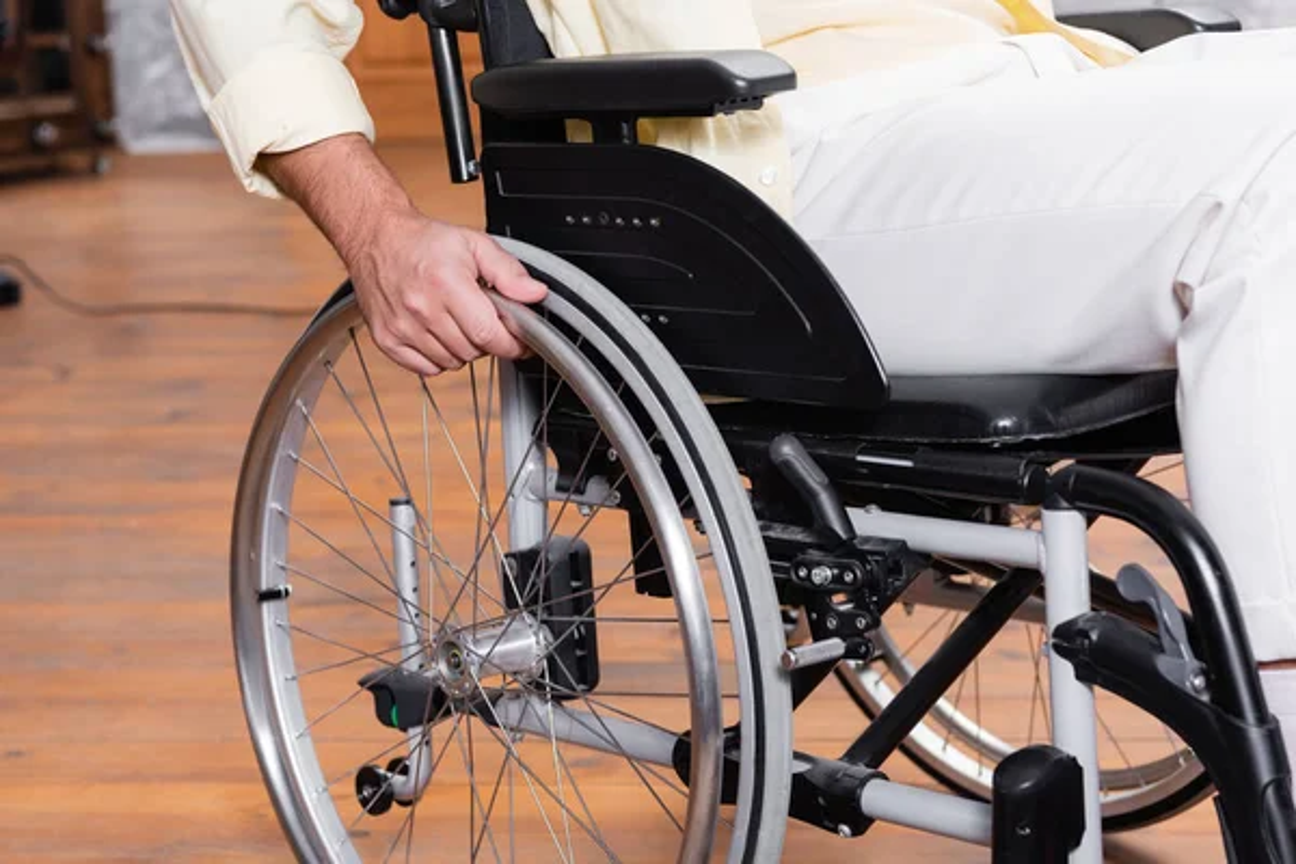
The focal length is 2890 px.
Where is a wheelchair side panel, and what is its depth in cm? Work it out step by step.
Pixel: (690, 266)
Opposite edges: (491, 145), (884, 392)
Span in pixels = √((884 − 491)² + (392 − 145)²) = 464 px
Actual span ≈ 32.3 cm
Depth = focal length × actual span / span in pixels = 2890 × 32.3 / 464 = 201.2 cm
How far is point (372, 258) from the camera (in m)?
2.144
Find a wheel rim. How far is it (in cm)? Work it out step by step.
Pixel: (286, 636)
Opposite edges: (247, 484), (722, 852)
Span in pixels = √((722 − 247)² + (852 − 484)²) = 601 px
Actual span ≈ 49.8 cm
Depth = focal length × actual span / span in pixels = 2890 × 49.8 / 601 = 239.5 cm
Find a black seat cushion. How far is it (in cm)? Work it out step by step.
Pixel: (994, 411)
Opposite edges: (718, 420), (1171, 407)
Span in pixels = √((1171 − 718)² + (420 − 407)²) = 453 px
Actual span ≈ 30.6 cm
Depth = focal length × actual span / span in pixels = 2890 × 30.6 / 453 = 195.2 cm
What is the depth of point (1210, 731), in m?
1.758
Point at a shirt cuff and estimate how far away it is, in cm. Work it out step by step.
Pixel: (286, 109)
Opposite edges: (221, 139), (353, 78)
Span in pixels = √((353 − 221)² + (139 − 78)²) = 145 px
Actual span ≈ 11.0 cm
Depth = focal length × actual span / span in pixels = 2890 × 11.0 / 145 = 219.2 cm
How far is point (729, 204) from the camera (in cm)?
196.3
